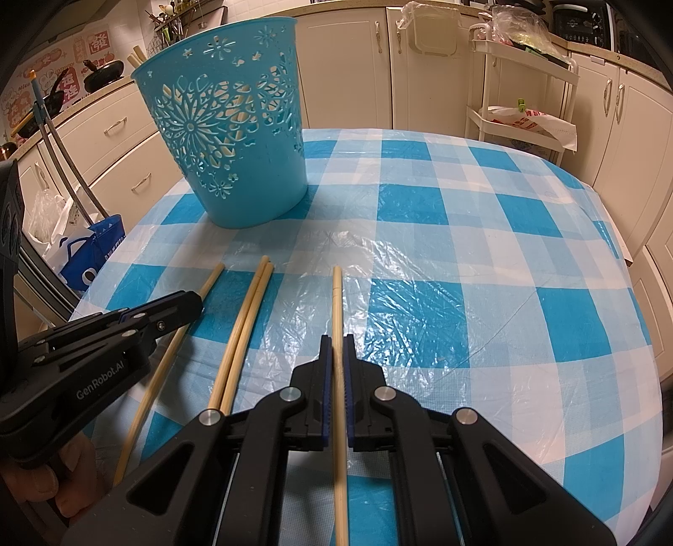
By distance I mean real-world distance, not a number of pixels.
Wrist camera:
point (x=437, y=426) → point (x=451, y=267) length:
4.6 in
pixel of the checked tablecloth:
(x=483, y=234)
blue basket (x, y):
(x=236, y=139)
